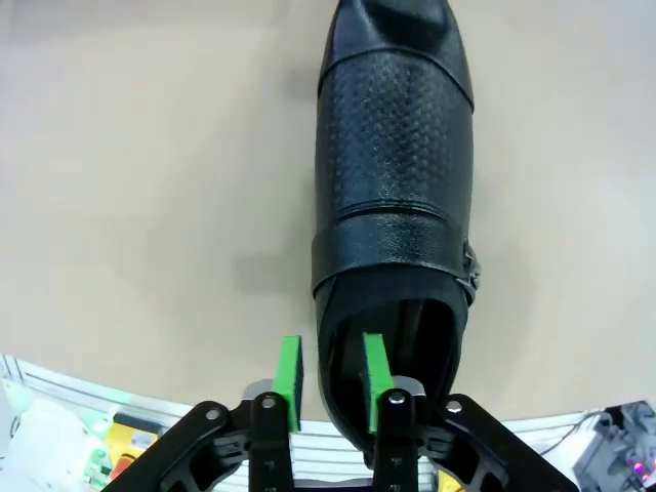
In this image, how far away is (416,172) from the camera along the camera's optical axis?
0.496 ft

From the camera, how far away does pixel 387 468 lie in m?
0.079

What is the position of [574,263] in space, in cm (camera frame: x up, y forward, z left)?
(-0.9, 24.4, -18.9)

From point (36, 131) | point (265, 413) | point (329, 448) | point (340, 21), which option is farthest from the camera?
point (329, 448)

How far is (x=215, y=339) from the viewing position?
253mm

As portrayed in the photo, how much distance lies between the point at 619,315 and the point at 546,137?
190mm

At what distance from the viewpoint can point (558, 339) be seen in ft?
0.882

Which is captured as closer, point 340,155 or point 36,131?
point 340,155

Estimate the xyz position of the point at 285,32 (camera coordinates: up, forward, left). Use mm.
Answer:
(123, 184, 24)

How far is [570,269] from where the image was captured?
0.245 metres

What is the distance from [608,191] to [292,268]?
0.790 ft

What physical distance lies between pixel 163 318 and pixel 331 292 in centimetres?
15.8

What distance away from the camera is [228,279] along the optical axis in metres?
0.237

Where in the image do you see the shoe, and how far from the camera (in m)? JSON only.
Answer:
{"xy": [395, 174], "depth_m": 0.151}

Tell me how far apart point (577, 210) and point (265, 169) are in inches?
8.60

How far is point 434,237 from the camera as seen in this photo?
147 millimetres

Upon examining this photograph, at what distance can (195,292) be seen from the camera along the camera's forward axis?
0.239 meters

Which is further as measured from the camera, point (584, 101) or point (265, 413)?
point (584, 101)
